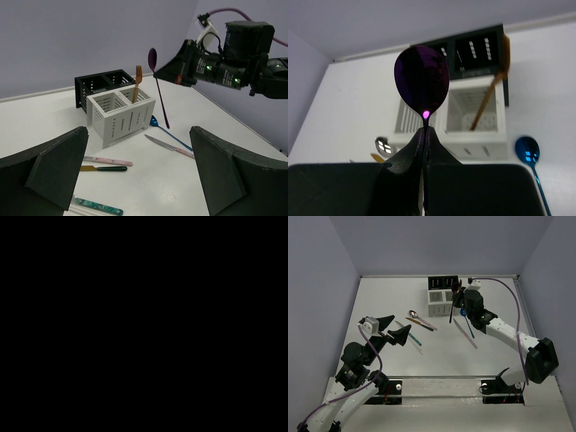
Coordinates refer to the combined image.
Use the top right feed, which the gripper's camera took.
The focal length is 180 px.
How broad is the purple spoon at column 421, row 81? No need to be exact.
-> 4 centimetres
